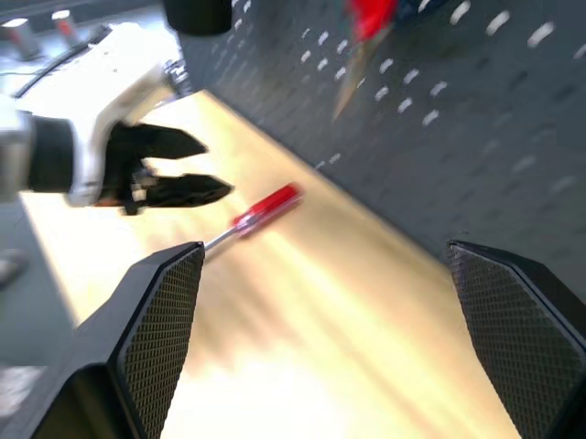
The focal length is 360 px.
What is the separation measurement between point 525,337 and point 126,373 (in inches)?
2.91

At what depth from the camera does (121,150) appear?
0.245m

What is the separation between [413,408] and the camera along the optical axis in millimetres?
269

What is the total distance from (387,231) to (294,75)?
0.619 feet

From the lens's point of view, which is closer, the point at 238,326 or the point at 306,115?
the point at 238,326

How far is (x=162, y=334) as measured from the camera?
7.2 cm

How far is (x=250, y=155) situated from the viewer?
0.471 m

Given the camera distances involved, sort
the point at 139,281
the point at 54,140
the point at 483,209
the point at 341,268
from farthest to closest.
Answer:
the point at 341,268
the point at 483,209
the point at 54,140
the point at 139,281

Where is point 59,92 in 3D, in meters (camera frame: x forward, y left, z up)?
(0.225, 0.143, 0.080)

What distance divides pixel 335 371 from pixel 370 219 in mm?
166

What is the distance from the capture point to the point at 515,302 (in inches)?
2.87

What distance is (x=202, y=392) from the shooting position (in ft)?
0.914

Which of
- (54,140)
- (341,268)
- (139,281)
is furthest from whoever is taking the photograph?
(341,268)

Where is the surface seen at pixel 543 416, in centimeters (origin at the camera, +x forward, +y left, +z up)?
(6.5, -4.7, -3.6)

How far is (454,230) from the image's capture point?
303mm

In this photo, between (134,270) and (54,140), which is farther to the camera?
(54,140)

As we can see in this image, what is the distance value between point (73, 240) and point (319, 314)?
28.0cm

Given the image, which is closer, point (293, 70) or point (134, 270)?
point (134, 270)

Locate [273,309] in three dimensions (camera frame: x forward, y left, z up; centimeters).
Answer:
(32.7, 1.3, -8.2)

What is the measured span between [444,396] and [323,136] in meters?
0.264

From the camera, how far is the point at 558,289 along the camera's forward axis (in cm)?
6.9

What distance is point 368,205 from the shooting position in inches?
15.07
